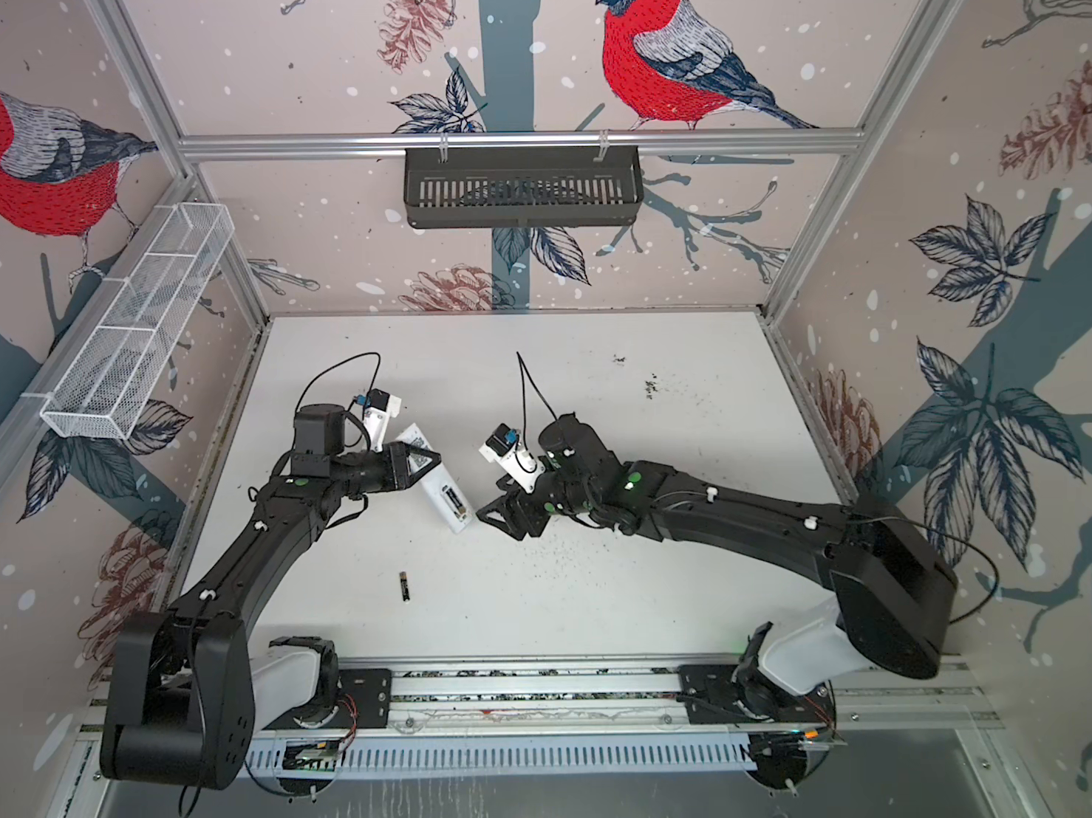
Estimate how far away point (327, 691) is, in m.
0.671
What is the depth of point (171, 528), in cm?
95.6
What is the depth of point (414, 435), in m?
0.816
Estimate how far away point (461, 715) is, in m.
0.738
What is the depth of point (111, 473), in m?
0.818
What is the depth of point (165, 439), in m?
0.949
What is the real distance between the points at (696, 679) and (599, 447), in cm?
39.5
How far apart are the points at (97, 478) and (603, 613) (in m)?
0.786
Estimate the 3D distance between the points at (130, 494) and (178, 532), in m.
0.152
